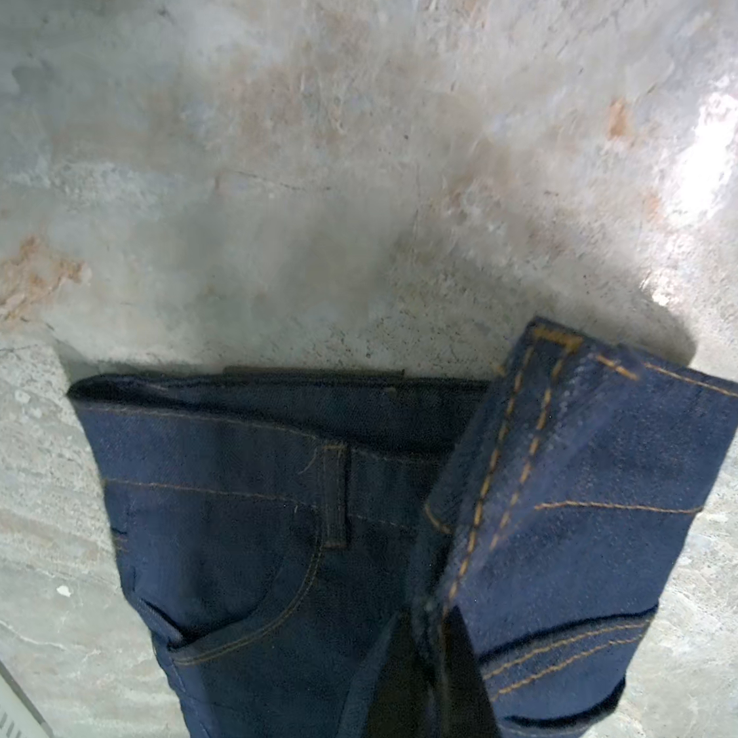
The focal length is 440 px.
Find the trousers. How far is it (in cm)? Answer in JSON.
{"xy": [320, 506], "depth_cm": 18.5}
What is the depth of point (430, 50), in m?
0.12
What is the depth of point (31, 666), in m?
0.27
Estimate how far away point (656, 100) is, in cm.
12.1
